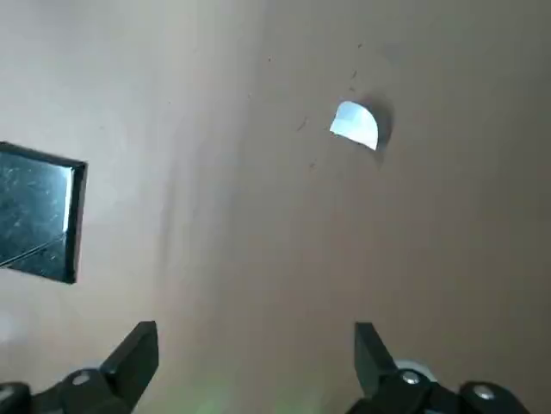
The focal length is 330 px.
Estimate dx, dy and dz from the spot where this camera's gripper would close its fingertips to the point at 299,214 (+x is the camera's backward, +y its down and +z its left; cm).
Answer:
(-35.2, -4.6, -4.3)

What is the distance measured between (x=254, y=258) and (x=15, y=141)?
0.41 m

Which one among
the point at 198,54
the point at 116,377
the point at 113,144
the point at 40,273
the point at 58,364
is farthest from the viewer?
the point at 58,364

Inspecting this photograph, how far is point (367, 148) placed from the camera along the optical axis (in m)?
0.48

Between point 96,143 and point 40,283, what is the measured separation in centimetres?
26.9

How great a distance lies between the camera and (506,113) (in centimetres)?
45.4

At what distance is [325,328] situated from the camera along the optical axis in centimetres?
55.4

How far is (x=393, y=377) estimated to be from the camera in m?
0.10

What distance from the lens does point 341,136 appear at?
476 millimetres

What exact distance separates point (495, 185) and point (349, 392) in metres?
0.42

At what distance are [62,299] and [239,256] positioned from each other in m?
0.32

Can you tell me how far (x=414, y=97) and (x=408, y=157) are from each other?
0.271 ft

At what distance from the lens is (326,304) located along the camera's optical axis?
543 millimetres

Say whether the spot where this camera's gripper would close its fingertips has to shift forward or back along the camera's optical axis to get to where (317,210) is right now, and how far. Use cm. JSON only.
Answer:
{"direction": "forward", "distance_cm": 34.9}

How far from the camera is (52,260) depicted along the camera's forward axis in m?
0.54

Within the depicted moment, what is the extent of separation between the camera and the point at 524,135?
46.0 centimetres

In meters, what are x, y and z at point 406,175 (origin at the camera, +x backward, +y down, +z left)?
(-0.483, -0.048, -0.189)

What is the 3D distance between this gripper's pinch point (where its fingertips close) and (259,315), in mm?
419

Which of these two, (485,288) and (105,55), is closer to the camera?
(105,55)

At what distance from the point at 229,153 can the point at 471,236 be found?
1.260 ft

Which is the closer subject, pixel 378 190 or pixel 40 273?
pixel 378 190

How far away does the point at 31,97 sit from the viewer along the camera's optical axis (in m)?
0.49

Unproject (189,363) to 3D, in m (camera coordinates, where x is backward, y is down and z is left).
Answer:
(-0.588, 0.275, 0.154)

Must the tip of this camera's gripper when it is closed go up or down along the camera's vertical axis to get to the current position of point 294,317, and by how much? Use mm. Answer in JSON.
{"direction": "down", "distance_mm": 127}

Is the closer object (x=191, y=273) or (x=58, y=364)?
(x=191, y=273)

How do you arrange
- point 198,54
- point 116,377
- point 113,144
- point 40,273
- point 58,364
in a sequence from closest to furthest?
point 116,377
point 198,54
point 113,144
point 40,273
point 58,364

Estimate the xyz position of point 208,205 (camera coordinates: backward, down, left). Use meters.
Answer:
(-0.513, -0.004, 0.104)
